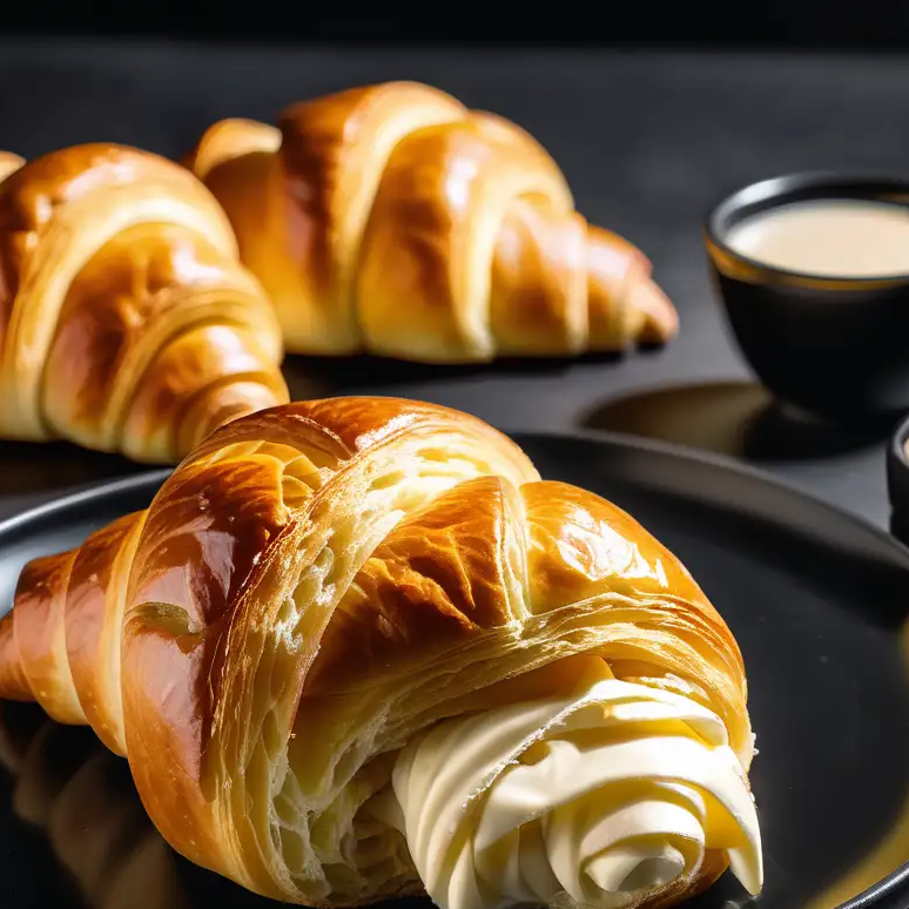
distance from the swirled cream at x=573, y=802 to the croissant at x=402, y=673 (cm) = 3.8
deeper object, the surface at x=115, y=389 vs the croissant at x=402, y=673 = surface at x=115, y=389
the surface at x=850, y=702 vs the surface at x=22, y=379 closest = surface at x=850, y=702
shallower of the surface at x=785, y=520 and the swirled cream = swirled cream
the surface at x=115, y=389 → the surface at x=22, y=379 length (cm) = 2.5
